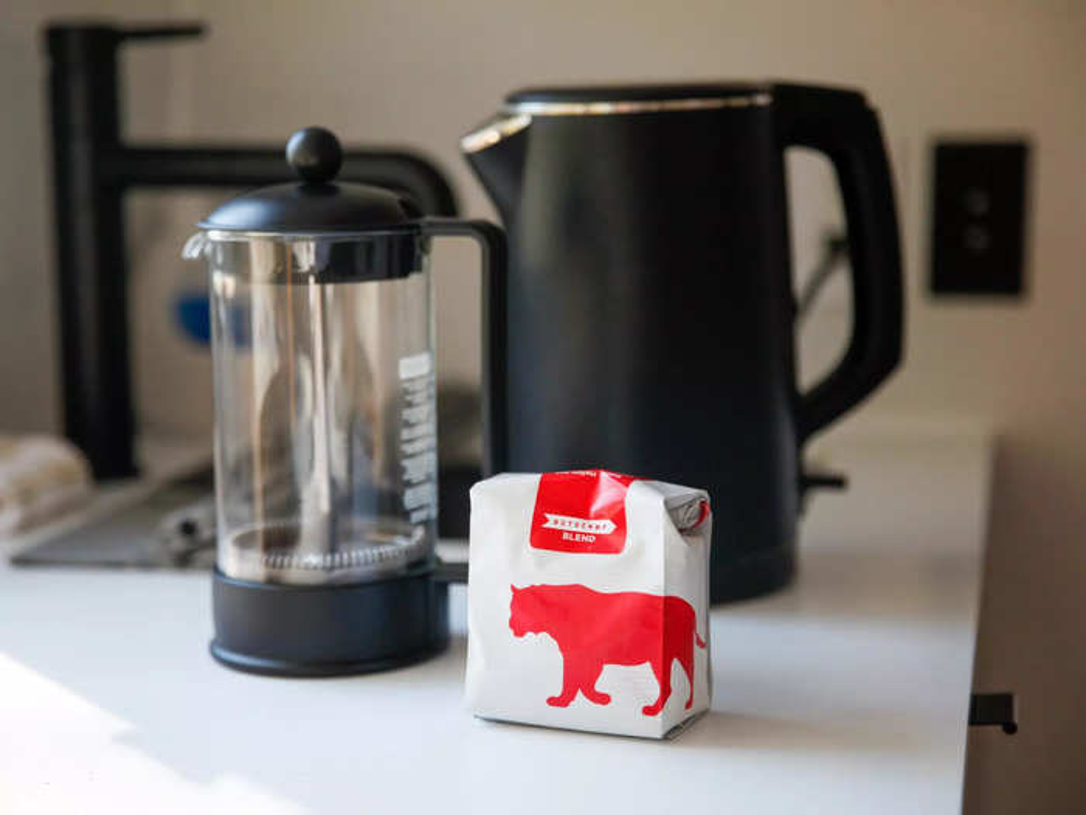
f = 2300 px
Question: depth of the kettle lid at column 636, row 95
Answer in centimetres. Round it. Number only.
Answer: 95

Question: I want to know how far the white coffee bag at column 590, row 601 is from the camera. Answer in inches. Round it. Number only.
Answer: 33

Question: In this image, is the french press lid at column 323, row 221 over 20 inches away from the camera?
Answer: yes

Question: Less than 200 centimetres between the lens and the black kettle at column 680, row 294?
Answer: yes

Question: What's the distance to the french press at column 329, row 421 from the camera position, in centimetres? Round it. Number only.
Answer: 94

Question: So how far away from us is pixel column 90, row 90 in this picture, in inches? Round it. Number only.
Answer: 49

